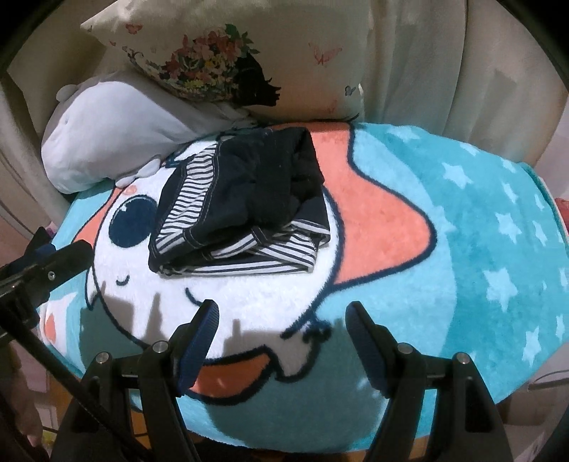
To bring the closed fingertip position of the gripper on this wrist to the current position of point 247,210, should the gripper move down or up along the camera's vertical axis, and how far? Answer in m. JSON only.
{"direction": "up", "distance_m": 0.061}

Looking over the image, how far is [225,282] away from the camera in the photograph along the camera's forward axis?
19.6 cm

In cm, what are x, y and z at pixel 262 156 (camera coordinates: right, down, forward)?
(-1.7, -7.8, 18.4)

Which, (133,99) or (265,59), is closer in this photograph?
(265,59)

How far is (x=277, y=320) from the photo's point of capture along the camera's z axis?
0.573ft

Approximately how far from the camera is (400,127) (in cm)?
28.5

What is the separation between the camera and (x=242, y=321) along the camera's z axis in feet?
0.582

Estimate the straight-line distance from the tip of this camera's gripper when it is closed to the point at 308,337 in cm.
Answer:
5.7

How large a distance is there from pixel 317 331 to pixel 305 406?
2.56 inches

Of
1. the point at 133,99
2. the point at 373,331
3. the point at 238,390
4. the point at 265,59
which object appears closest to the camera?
the point at 373,331

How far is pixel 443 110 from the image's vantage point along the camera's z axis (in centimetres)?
25.9

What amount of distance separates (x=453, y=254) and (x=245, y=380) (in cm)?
23.9

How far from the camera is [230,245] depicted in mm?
177

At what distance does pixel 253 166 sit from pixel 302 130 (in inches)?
2.26

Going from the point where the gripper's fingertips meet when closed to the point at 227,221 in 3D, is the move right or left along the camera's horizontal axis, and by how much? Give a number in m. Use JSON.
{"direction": "left", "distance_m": 0.040}

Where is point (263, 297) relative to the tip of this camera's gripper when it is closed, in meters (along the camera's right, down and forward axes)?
(-0.017, 0.010, 0.057)

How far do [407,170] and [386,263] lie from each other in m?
0.144

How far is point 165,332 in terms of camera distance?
0.585ft

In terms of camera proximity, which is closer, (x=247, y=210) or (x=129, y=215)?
(x=247, y=210)

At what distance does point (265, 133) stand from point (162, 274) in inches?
7.08

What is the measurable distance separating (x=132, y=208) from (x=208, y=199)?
181 mm

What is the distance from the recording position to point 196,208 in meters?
0.182

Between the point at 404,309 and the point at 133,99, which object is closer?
the point at 404,309

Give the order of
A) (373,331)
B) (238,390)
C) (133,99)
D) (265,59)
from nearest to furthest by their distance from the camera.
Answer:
(373,331) < (238,390) < (265,59) < (133,99)

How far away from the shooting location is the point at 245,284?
0.193 m

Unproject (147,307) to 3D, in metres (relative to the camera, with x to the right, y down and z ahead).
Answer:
(-0.141, 0.066, 0.192)

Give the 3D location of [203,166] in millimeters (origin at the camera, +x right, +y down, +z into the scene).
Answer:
(-82, -82, 211)
